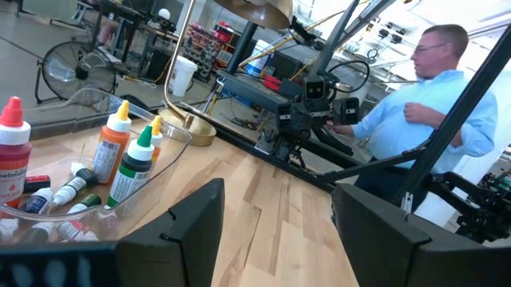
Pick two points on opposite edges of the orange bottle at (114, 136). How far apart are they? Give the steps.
Physical size: about 12.0 cm
Edges: (102, 182), (124, 100)
Size in pixels = sqrt((124 - 102)^2 + (182 - 100)^2) = 85 px
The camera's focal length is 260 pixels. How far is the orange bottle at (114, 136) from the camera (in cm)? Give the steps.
Depth = focal length * physical size / size in pixels = 260 * 12.0 / 85 = 36.7 cm
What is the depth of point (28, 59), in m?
2.418
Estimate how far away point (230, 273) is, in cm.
32.3
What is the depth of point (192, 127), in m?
0.671
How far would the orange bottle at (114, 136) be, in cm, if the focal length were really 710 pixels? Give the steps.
Depth = focal length * physical size / size in pixels = 710 * 12.0 / 85 = 100.2 cm
